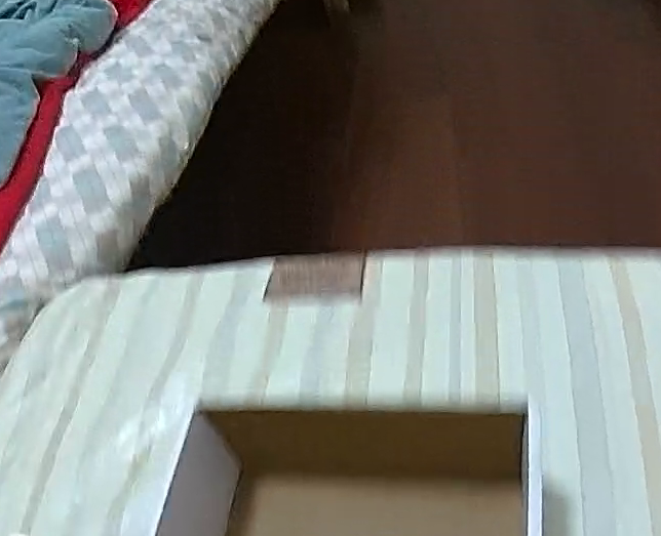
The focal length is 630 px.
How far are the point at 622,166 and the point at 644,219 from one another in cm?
17.2

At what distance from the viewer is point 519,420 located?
0.287m

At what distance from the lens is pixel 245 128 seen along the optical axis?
5.412ft

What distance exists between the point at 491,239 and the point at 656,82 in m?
0.776

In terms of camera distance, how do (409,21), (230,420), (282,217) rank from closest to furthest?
(230,420)
(282,217)
(409,21)

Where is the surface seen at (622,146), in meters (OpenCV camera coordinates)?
(0.624, -0.297, 1.273)

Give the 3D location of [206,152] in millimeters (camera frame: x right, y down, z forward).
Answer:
(-315, -309, 1608)

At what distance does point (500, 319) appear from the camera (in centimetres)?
40.8

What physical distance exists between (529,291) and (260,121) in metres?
1.345

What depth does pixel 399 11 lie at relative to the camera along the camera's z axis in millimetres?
2070

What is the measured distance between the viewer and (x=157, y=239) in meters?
1.376

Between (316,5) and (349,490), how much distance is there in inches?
86.60

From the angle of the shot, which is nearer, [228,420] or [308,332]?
[228,420]

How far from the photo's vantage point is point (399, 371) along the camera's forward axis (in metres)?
0.396

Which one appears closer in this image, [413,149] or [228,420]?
[228,420]

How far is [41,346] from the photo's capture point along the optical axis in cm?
50.0

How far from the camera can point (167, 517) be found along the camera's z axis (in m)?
0.285

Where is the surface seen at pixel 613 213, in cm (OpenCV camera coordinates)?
(52.9, -12.6, 112.4)

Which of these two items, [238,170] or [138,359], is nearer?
[138,359]

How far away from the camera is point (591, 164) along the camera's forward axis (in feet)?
4.081

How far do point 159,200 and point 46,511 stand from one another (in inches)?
16.70

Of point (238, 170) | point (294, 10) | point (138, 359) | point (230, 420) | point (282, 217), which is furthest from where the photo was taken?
point (294, 10)

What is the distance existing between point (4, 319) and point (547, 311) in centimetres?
45.5
